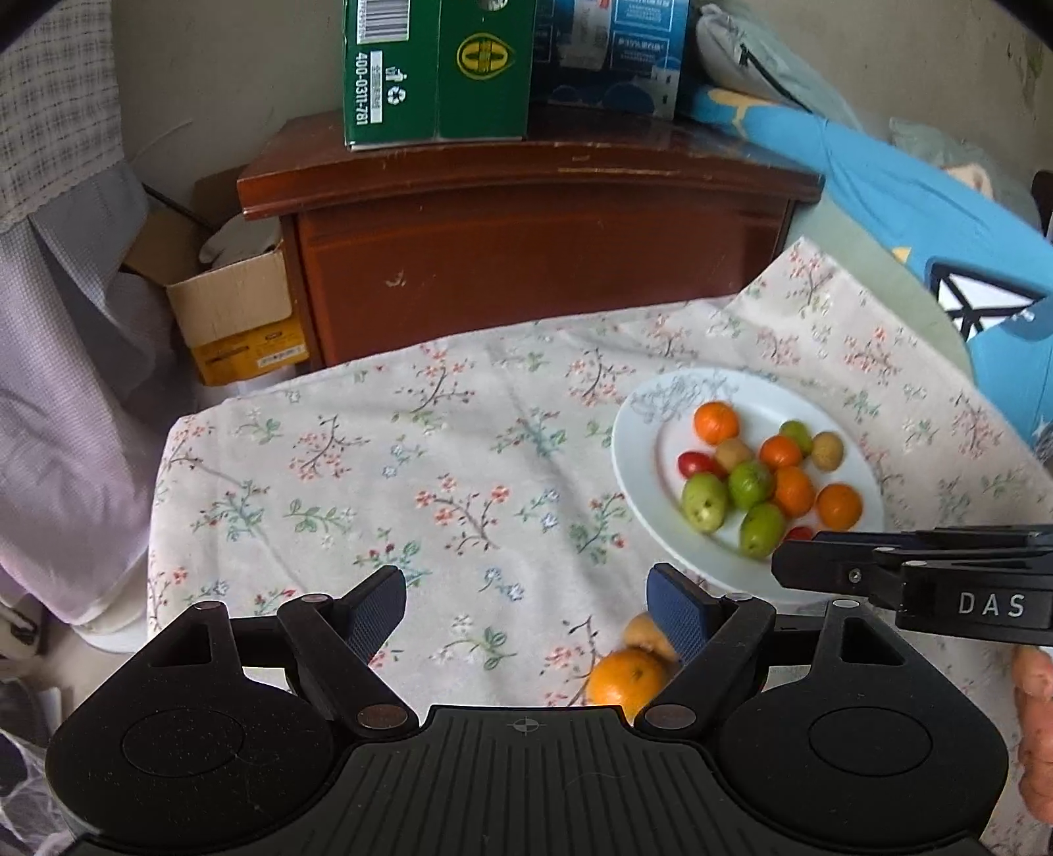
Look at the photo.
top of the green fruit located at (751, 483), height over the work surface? 33 millimeters.
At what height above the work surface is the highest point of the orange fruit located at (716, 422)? 28 millimeters.
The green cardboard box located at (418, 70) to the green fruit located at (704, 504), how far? 301 millimeters.
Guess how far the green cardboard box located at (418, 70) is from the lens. 216 millimeters.
